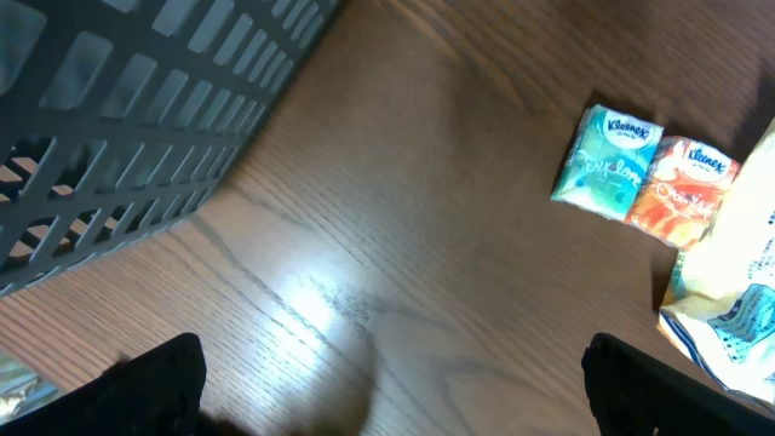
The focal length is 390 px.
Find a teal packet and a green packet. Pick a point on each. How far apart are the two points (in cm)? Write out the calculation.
Teal packet: pixel (618, 139), depth: about 28.1 cm
Green packet: pixel (28, 391), depth: about 35.5 cm
Difference in the image plane: about 53.8 cm
Depth difference = 35.5 - 28.1 = 7.4 cm
Straight-line distance = sqrt(difference in the image plane^2 + depth difference^2) = sqrt(53.8^2 + 7.4^2) = 54.3 cm
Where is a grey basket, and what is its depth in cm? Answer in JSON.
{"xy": [143, 80], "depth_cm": 15.2}
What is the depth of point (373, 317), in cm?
33.6
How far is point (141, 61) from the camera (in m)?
0.147
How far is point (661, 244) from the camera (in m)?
0.318
